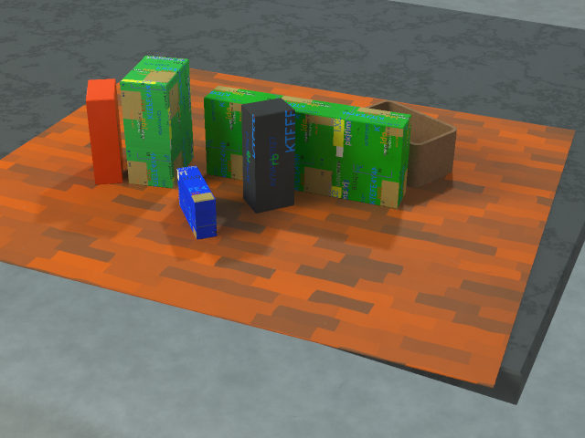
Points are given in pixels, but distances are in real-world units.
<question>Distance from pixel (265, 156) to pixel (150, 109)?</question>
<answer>113 mm</answer>
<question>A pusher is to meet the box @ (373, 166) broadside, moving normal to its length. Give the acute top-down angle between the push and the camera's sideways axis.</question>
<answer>70 deg</answer>
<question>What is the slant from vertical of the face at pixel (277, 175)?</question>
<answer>0 deg</answer>
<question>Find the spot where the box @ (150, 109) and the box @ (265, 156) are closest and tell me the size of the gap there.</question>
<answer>68 mm</answer>
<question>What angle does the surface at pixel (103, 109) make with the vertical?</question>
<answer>0 deg</answer>
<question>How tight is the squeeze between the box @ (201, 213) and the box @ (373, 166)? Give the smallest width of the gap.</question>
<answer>51 mm</answer>
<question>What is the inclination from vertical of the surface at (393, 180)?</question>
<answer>0 deg</answer>
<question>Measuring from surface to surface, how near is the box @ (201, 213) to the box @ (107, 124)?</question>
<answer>69 mm</answer>
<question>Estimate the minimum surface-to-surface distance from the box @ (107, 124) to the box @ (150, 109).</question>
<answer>6 mm</answer>
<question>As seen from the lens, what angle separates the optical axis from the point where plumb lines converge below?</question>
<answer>60 deg</answer>
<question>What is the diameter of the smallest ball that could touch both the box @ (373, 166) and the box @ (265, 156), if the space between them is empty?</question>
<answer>6 mm</answer>
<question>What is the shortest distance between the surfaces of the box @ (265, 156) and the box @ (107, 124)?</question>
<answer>116 mm</answer>
